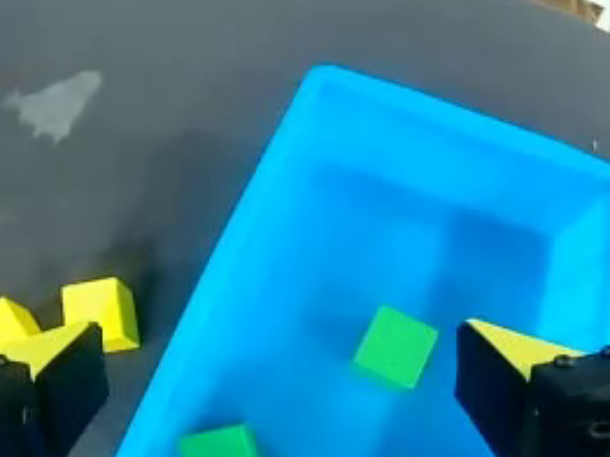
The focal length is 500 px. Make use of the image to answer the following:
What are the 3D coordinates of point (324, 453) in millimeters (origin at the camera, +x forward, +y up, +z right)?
(218, -108, 9)

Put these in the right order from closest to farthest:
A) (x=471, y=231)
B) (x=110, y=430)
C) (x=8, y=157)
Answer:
(x=110, y=430), (x=471, y=231), (x=8, y=157)

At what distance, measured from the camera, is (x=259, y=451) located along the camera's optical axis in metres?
0.219

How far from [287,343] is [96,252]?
119 millimetres

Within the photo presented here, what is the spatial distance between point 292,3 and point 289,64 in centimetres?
6.2

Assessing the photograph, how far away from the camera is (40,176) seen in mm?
281

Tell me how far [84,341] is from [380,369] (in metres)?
0.136

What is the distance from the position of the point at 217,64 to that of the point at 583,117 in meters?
0.260

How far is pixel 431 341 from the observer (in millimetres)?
208

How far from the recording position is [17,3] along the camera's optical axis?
344mm

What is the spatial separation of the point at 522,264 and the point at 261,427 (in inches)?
6.33

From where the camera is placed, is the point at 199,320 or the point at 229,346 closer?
the point at 199,320

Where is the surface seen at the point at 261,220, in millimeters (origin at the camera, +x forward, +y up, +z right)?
(210, 3, -18)

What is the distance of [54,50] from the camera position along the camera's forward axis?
32.3cm

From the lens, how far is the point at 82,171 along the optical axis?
11.12 inches

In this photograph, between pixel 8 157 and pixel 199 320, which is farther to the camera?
pixel 8 157

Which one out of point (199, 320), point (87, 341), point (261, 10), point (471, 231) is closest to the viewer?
point (87, 341)

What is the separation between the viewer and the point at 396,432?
221mm

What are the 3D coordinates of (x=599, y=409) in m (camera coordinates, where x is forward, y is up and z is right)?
(0.070, -0.033, 0.050)

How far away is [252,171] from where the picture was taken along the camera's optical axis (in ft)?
0.931

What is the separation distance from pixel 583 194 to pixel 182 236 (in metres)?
0.214

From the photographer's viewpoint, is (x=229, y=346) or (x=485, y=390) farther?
(x=229, y=346)

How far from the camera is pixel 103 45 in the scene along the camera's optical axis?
323 millimetres
